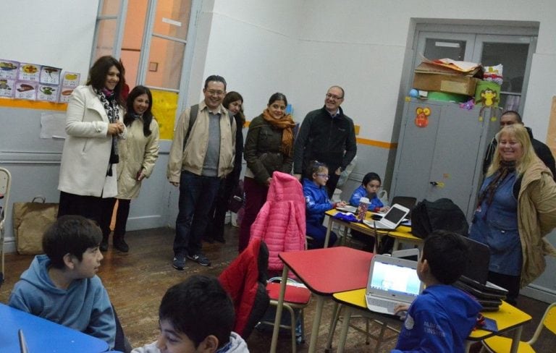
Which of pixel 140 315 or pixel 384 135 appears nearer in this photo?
pixel 140 315

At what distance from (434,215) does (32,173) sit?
3.20m

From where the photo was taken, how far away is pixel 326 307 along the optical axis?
4.39 metres

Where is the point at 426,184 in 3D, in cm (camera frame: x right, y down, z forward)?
(163, 9, 616)

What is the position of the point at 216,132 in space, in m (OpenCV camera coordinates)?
(-0.51, -0.37, 4.70)

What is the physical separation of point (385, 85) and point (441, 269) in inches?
184

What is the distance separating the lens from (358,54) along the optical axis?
6.80 metres

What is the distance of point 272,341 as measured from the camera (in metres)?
3.18

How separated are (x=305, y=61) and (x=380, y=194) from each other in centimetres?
203

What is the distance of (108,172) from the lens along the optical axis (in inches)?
168

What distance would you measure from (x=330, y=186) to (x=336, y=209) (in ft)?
2.30

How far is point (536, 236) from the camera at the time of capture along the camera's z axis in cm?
343

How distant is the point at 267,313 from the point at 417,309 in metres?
1.68

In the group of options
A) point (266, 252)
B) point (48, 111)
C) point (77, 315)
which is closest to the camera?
point (77, 315)

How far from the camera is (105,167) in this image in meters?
4.21

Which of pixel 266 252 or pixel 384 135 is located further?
pixel 384 135

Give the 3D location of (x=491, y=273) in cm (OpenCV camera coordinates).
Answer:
(132, 60, 348)

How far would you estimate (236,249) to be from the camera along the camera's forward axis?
5531mm

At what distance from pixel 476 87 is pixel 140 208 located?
3690mm

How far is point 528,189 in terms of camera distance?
3334 millimetres

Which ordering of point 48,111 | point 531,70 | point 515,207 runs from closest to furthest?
point 515,207
point 48,111
point 531,70

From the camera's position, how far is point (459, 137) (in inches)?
233

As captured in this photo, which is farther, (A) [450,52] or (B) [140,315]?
(A) [450,52]
